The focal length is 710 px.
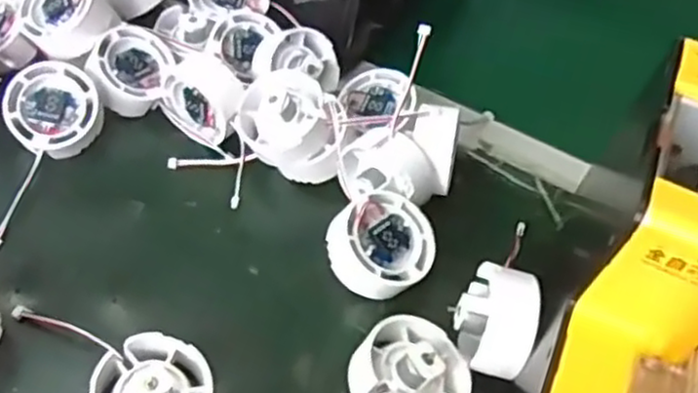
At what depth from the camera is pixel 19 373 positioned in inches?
13.17

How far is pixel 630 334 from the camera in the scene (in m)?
0.313

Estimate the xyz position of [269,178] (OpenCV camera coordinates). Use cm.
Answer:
(-5.2, -1.1, 45.2)

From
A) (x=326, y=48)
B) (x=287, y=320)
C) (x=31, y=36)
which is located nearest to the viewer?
(x=287, y=320)

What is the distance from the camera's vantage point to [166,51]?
1.514 ft

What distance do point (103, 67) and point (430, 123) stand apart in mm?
204

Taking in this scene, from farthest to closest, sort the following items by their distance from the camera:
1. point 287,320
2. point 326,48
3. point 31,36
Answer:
point 326,48 → point 31,36 → point 287,320

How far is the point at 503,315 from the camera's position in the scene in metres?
0.359

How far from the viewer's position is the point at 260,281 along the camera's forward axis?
39.7 centimetres

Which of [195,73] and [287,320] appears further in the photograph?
[195,73]

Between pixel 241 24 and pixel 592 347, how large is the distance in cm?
29.8

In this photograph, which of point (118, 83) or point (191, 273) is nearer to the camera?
point (191, 273)

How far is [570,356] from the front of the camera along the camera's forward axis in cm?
30.5

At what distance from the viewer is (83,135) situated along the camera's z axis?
0.412 meters

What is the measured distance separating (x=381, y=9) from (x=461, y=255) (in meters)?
0.211

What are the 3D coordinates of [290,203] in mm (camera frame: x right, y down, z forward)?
(-37, 4, 440)

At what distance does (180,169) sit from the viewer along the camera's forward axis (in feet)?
1.431

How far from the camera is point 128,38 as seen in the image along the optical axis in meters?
0.450

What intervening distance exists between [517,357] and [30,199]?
0.286 meters

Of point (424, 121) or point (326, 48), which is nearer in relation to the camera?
point (424, 121)

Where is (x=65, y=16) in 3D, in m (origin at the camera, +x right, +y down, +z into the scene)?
(-0.176, -0.112, 0.425)

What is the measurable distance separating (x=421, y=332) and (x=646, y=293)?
10.7 cm

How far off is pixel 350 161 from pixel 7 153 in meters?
0.216
